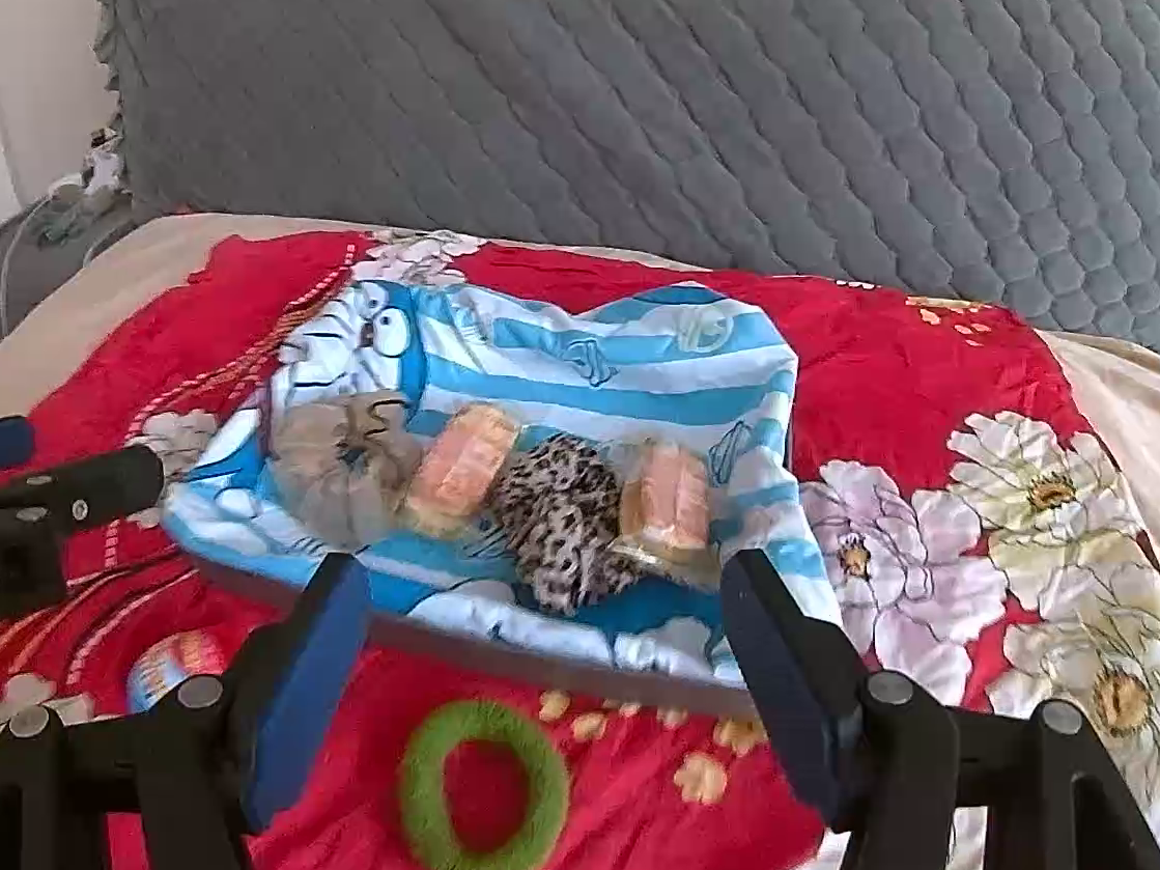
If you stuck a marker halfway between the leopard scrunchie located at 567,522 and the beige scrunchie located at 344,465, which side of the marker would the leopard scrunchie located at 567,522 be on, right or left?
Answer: right
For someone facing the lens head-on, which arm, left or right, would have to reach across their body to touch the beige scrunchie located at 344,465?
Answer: left
